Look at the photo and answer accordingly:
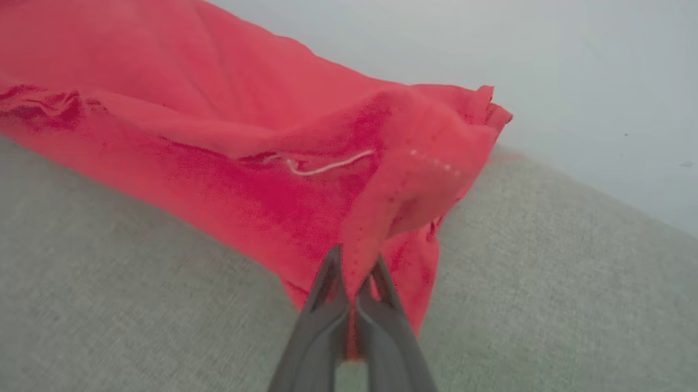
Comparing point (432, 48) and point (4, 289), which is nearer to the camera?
point (4, 289)

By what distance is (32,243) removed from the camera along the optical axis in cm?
19.0

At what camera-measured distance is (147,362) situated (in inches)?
6.52

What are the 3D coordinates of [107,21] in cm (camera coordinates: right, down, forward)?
(-17.8, -12.9, 25.9)

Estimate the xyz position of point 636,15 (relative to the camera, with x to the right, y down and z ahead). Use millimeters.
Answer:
(245, -154, 303)

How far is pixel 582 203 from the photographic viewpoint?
25.9cm

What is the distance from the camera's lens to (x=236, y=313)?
18.2 centimetres

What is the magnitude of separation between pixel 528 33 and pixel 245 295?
0.350 meters

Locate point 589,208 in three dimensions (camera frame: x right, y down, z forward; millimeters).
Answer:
(170, 9, 258)

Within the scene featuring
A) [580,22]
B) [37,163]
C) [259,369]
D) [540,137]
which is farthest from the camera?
[540,137]

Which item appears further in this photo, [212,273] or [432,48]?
[432,48]

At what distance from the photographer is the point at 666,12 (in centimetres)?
29.1

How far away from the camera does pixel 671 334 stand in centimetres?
21.1

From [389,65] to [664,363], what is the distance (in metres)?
0.371

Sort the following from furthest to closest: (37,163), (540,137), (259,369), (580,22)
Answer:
1. (540,137)
2. (580,22)
3. (37,163)
4. (259,369)

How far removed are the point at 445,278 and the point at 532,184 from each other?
0.356ft

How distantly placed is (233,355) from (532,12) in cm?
37.2

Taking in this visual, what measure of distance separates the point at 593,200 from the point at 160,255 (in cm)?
28.8

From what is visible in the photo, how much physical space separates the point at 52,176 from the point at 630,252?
1.215 feet

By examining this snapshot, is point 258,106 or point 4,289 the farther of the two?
point 258,106

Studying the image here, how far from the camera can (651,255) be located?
0.794 feet

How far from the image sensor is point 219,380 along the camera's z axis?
16.5 cm

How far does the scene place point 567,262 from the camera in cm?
22.7
